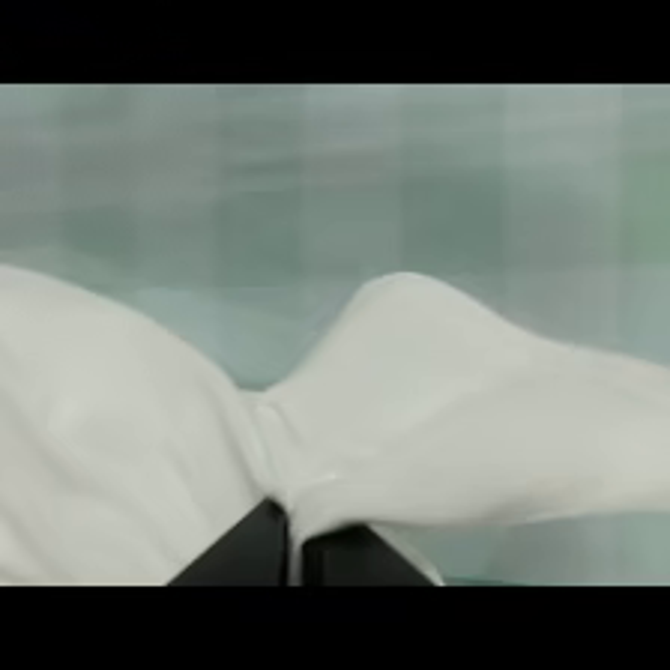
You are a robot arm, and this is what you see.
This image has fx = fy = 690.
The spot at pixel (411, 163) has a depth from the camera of 278 millimeters.
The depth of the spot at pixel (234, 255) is 303 millimeters.
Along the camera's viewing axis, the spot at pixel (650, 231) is 246 millimeters out.
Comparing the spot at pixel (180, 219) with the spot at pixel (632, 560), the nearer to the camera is the spot at pixel (632, 560).
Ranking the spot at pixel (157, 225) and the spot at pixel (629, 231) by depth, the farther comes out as the spot at pixel (157, 225).
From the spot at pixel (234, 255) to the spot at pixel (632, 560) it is 200 millimeters.
